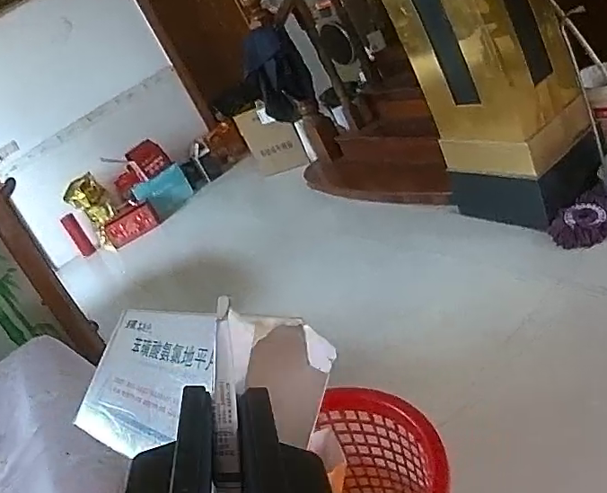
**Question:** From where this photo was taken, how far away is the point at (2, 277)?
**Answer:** 1.19 metres

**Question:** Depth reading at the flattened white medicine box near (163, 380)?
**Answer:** 0.15 metres

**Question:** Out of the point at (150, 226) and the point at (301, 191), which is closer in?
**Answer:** the point at (301, 191)

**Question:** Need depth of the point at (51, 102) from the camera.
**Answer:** 4.22 metres

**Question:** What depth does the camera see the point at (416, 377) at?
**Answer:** 1.60 metres

